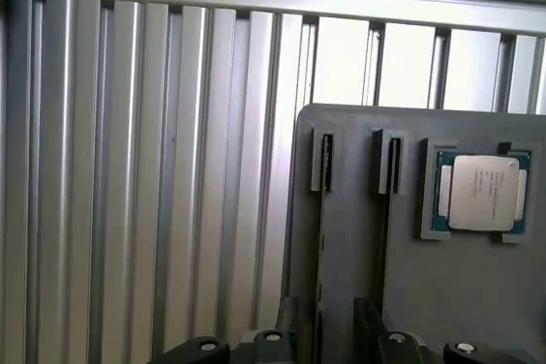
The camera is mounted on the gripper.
The range from the camera to the square silver processor chip at pixel 484,180 is 211 mm.
The breadth of the square silver processor chip at pixel 484,180 is about 38 mm.
